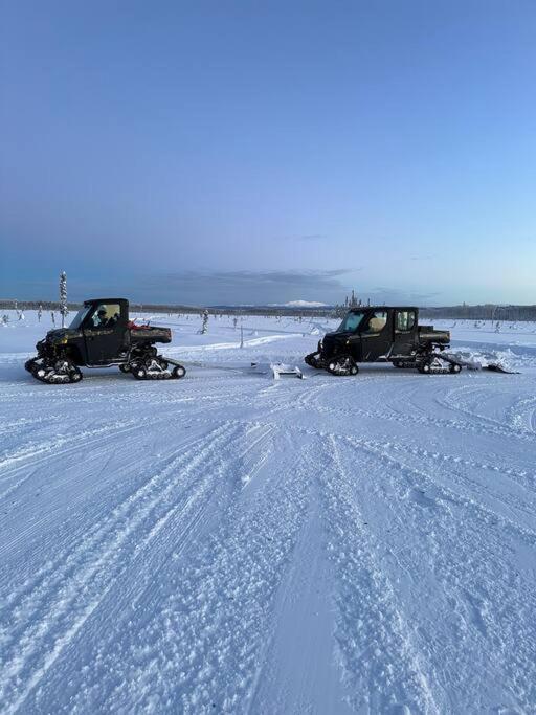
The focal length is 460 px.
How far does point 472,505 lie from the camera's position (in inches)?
165

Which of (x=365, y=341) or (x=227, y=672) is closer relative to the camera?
(x=227, y=672)

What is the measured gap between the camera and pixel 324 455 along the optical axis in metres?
5.59

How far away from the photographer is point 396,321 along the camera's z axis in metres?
12.9

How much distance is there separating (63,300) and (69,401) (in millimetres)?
23602

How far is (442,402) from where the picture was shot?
8.96 metres

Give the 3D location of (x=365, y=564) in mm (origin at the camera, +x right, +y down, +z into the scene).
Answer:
(675, 1430, 3193)

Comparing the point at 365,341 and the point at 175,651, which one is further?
the point at 365,341

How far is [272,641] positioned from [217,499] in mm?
1854

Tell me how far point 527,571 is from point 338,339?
979 centimetres

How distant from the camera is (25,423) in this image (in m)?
7.01

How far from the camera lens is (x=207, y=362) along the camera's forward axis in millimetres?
14969

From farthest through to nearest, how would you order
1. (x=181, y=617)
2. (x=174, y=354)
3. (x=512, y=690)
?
(x=174, y=354)
(x=181, y=617)
(x=512, y=690)

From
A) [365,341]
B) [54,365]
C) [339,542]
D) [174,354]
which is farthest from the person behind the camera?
[174,354]

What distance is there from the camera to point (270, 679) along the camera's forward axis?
224cm

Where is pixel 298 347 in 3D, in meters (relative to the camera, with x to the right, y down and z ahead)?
(1.38, -0.47, 20.77)

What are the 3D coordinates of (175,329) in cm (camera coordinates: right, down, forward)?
(-663, -202, 3312)

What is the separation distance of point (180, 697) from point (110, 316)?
405 inches

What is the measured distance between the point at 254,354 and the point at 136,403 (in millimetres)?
9026

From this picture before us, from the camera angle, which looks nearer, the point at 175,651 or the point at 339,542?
the point at 175,651

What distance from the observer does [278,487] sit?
458cm

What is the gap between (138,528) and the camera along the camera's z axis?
12.1 ft

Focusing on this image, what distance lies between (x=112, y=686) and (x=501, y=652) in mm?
1960
